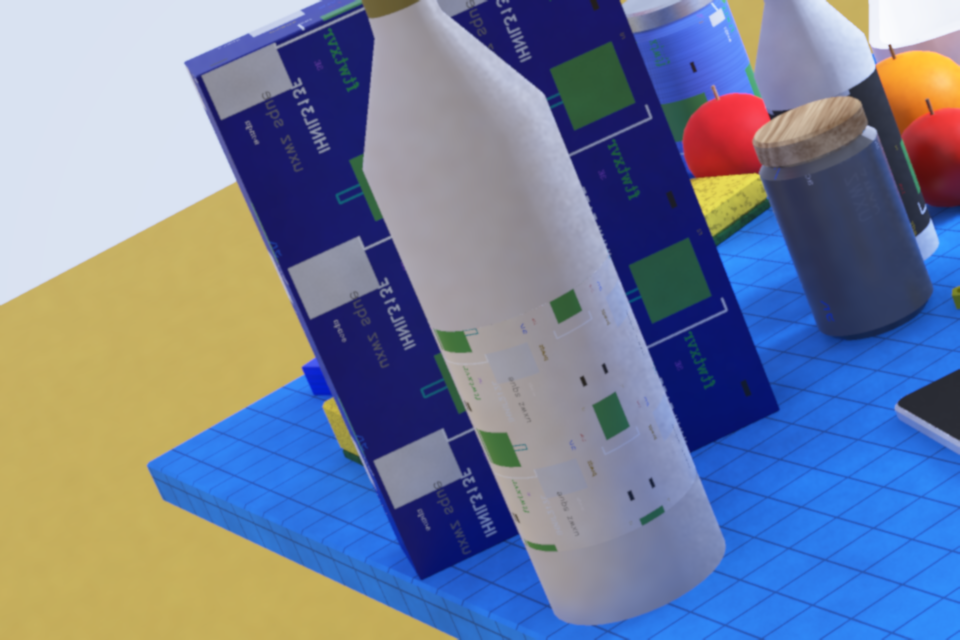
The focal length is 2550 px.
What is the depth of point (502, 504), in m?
1.31
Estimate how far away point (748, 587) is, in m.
1.15
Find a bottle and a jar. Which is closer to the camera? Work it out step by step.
Bottle: pixel (532, 321), depth ~ 112.4 cm
Jar: pixel (842, 219), depth ~ 134.6 cm
Comparison: 112.4 < 134.6
Closer: bottle
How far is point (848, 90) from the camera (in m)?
1.42
